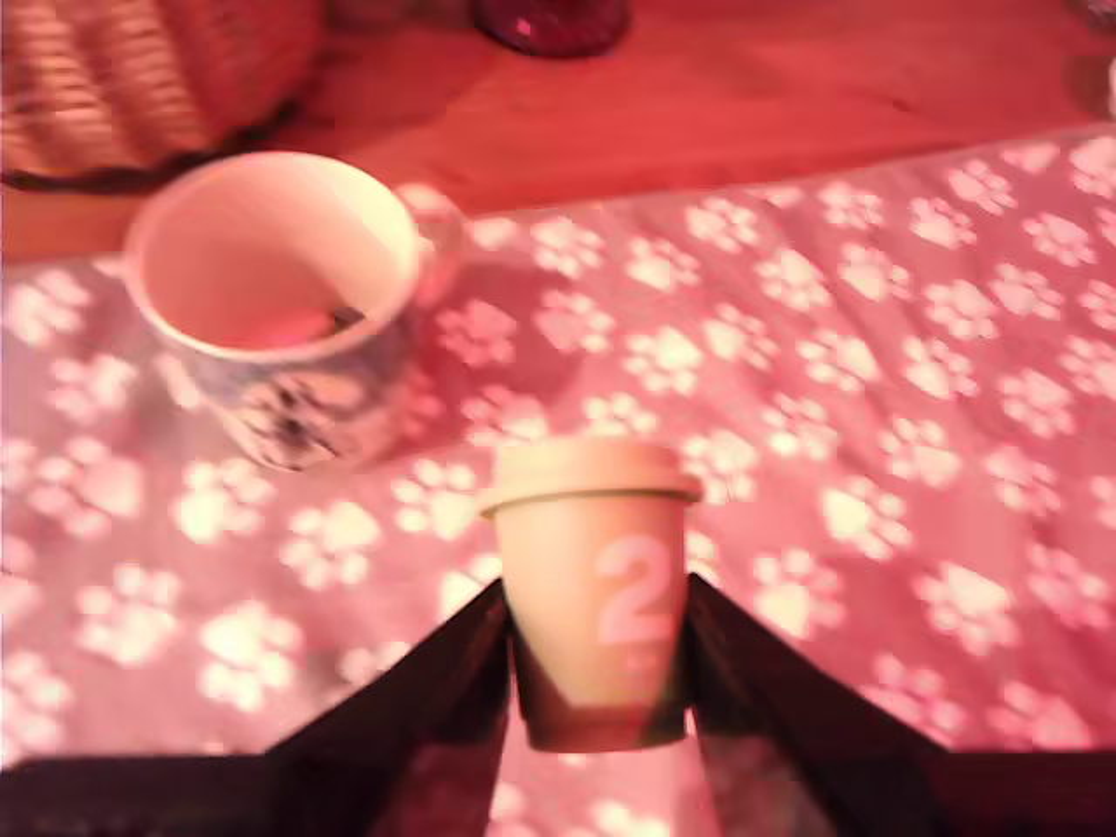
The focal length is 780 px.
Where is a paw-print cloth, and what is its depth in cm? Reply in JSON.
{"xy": [874, 353], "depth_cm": 33.9}
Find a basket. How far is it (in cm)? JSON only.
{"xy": [114, 82], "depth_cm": 29.9}
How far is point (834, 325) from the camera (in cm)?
34.6
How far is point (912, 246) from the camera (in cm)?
37.4
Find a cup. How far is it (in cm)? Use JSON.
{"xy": [586, 513], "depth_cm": 10.6}
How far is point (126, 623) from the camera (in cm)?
25.3
